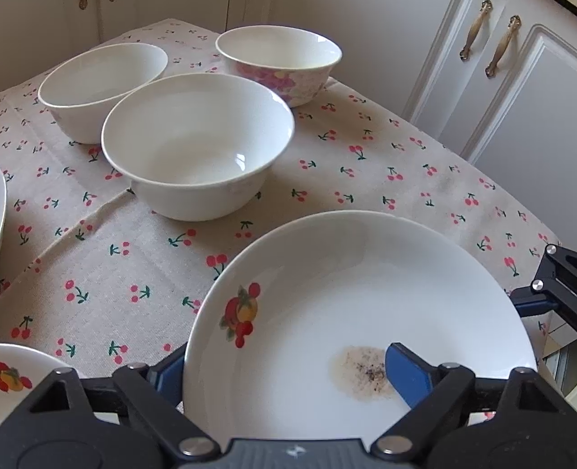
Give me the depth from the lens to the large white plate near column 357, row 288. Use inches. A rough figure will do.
It's 7 inches away.
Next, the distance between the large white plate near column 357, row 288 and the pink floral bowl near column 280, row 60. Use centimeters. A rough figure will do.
roughly 25 centimeters
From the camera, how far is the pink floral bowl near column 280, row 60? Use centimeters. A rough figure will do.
Looks like 31 centimeters.
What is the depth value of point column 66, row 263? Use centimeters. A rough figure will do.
That's 17 centimeters.
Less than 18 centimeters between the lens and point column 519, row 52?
No.
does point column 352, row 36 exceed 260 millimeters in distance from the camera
Yes.
